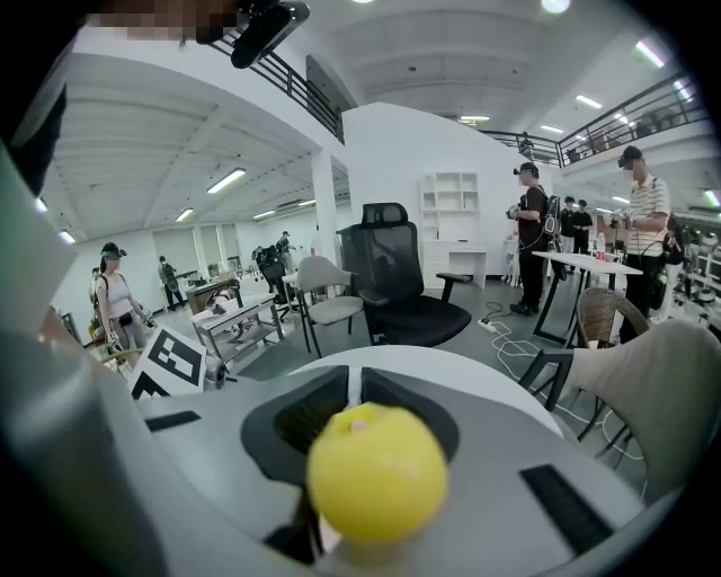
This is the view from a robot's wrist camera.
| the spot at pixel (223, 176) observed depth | 2.49 meters |
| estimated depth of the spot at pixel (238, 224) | 5.43 meters |
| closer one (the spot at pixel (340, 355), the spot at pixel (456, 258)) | the spot at pixel (340, 355) |
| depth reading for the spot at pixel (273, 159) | 2.50 meters |
